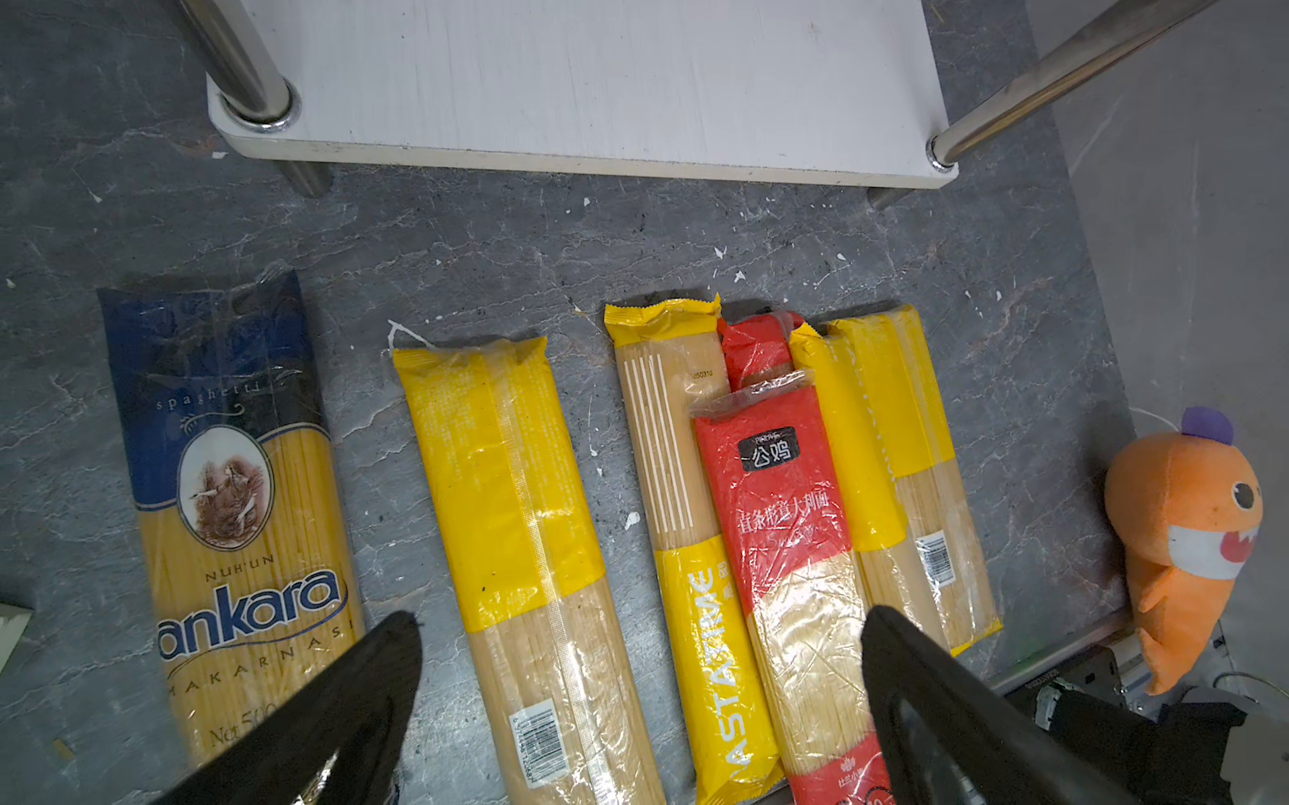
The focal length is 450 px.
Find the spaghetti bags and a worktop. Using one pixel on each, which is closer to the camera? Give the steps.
Spaghetti bags: pixel (509, 488), depth ~ 26.1 cm
Worktop: pixel (489, 237), depth ~ 30.5 cm
Compare the depths: 26.1 < 30.5
Closer: spaghetti bags
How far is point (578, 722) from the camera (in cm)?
25.4
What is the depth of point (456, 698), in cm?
26.0
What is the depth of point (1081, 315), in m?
0.520
